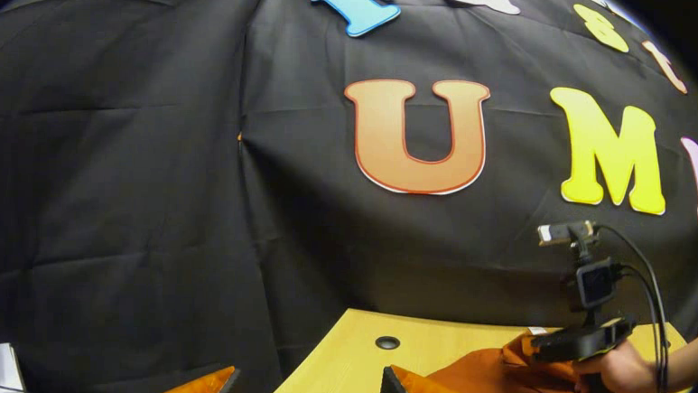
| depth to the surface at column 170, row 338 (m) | 0.496 |
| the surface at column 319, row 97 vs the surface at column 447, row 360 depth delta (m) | 0.220 |
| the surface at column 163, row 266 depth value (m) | 0.525 |
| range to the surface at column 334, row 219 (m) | 0.650 |
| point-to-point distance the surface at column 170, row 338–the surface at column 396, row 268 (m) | 0.569 |
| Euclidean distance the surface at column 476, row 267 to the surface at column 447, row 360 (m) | 0.228 |
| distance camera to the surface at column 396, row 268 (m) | 0.628 |
